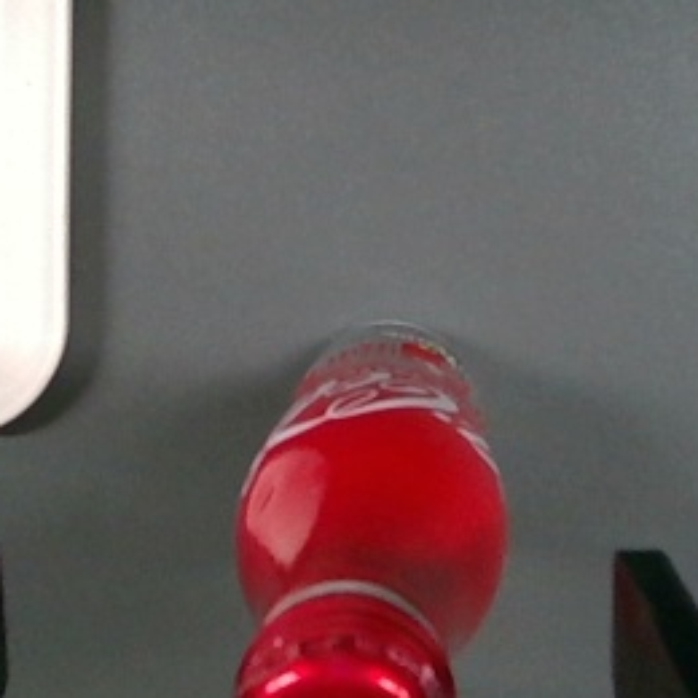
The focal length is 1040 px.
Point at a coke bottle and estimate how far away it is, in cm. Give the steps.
Pixel: (369, 516)
Opposite edges: (242, 585), (491, 597)
Apparent size = √((491 - 242)² + (597 - 585)²) = 249 px
True size ≈ 4.3 cm
Depth = focal length × true size / apparent size = 1040 × 4.3 / 249 = 18.0 cm
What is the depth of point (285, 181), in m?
0.301
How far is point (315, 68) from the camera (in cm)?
30.0
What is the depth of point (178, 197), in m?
0.303
